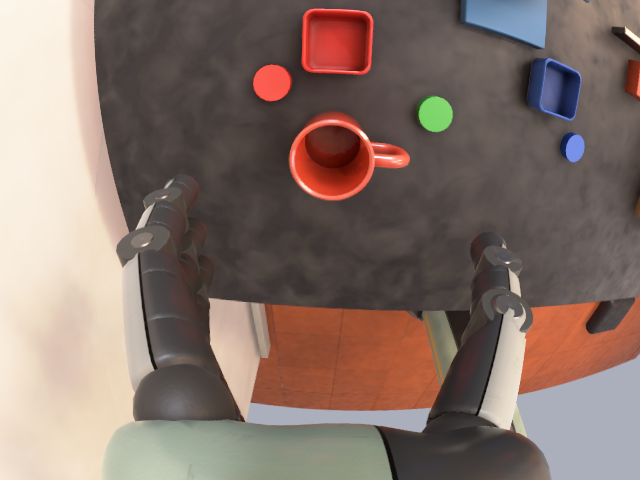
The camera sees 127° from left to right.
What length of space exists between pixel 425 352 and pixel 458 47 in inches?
72.03

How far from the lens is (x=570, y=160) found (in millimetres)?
253

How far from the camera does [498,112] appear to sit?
0.249 metres

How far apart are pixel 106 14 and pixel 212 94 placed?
0.614 ft

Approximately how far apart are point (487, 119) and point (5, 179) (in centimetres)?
55.8

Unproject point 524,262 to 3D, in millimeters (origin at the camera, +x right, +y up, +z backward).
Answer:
(302, -33, -353)

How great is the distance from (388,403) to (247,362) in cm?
141.8

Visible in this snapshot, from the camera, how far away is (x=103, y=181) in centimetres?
38.6

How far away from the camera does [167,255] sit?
7.0cm

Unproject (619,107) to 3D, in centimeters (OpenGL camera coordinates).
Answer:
(40.7, 18.0, -20.8)

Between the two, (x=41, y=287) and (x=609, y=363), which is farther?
(x=609, y=363)

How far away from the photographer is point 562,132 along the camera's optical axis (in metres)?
0.247

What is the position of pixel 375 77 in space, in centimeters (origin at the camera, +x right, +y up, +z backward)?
(5.3, 15.7, -24.5)

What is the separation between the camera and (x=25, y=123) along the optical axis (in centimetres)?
20.3

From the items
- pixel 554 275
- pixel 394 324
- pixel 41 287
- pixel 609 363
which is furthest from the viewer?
pixel 609 363

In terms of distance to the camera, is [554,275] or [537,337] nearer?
[554,275]

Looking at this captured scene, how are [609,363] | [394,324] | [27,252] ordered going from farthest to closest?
[609,363]
[394,324]
[27,252]

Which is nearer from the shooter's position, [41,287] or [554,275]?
[41,287]

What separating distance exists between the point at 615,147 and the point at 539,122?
16.6cm

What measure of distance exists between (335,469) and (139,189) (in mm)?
389

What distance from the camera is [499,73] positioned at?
0.226m

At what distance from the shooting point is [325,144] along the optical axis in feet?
0.919

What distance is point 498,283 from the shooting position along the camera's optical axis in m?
0.093
